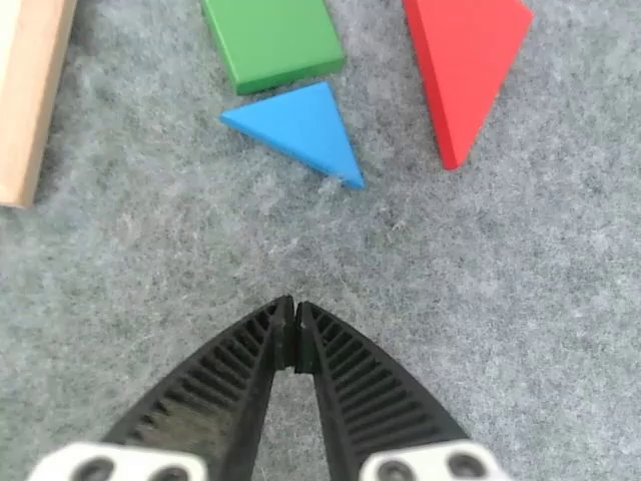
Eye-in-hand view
### Looking from the camera, how much further away is point (512, 171) than point (342, 247)?
By about 2.4 centimeters.

### What's the z-distance of point (456, 79) from the camera?
Maybe 15.5 centimeters.

### Are the camera and point (251, 392) separated by more than 3.9 centimeters?
yes

### Camera-to-point (480, 129) range?
Estimated at 16.9 centimeters.

